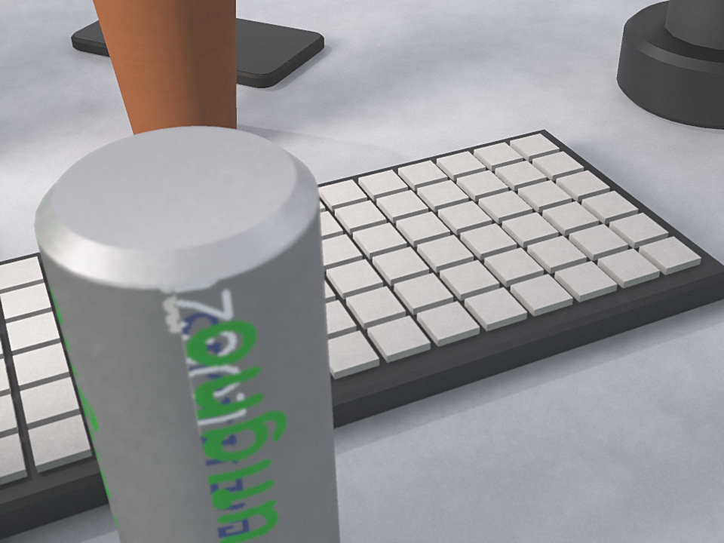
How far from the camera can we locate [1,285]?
13.69 inches

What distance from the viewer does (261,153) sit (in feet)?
0.599

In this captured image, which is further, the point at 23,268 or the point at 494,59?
the point at 494,59

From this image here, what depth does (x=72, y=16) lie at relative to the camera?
2.025ft

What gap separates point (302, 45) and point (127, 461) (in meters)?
0.400

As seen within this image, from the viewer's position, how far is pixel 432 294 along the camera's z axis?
0.337 m

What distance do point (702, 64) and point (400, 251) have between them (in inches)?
7.82

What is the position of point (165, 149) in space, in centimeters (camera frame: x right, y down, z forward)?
(-3.9, -2.4, 18.5)

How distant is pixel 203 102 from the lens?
17.08 inches

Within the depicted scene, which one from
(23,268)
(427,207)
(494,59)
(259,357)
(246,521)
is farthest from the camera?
(494,59)

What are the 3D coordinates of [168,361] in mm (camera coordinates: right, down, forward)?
(-34, 16, 166)

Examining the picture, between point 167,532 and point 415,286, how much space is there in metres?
0.166

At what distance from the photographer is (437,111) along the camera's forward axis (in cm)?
49.3

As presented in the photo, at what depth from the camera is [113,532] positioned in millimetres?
275

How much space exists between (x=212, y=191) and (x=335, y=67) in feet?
1.261

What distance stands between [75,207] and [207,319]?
0.033 m

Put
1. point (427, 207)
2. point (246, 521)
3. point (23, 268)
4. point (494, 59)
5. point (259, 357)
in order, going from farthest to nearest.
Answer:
point (494, 59)
point (427, 207)
point (23, 268)
point (246, 521)
point (259, 357)

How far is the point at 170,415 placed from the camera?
17.3 cm

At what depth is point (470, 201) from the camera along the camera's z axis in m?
0.387

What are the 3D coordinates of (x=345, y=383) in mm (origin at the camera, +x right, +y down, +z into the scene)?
(-6, 36, 304)

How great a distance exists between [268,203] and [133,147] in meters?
0.036

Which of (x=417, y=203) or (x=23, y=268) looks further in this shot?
(x=417, y=203)

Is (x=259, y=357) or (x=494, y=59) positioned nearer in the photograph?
(x=259, y=357)
